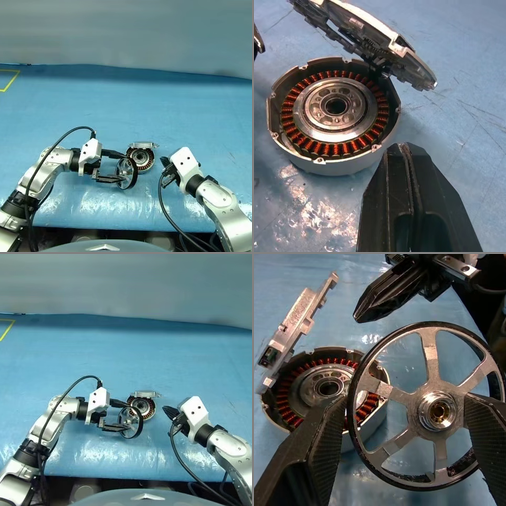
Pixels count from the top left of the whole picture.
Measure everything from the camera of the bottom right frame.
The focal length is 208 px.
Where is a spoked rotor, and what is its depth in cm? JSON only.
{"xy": [428, 411], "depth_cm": 9.6}
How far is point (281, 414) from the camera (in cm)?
13.9
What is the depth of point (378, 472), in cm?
10.6
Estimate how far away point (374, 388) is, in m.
0.095
